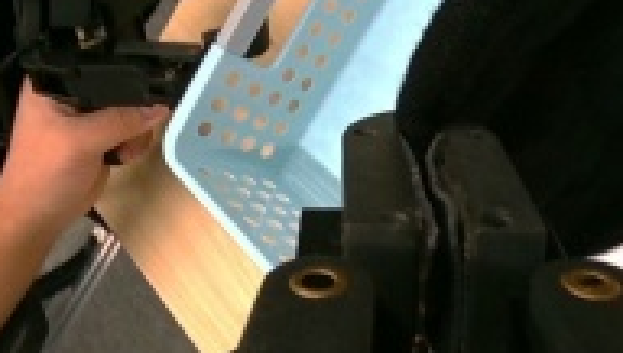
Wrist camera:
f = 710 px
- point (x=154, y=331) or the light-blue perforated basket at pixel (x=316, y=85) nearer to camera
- Closer: the light-blue perforated basket at pixel (x=316, y=85)
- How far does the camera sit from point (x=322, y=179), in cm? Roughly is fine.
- 41 centimetres or so.
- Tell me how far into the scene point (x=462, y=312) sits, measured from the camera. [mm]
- Approximately 81 millimetres.
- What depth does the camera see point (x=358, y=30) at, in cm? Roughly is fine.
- About 40 centimetres from the camera.
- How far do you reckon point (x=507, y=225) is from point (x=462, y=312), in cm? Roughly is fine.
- Approximately 1 centimetre.
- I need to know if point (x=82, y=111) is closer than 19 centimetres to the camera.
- No.
